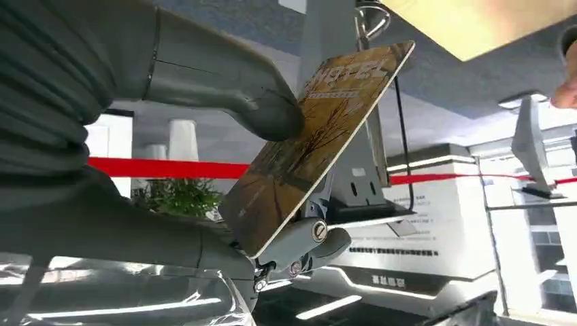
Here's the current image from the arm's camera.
Relative to the camera, pixel (467, 32) sits at a depth of 18.3 in.
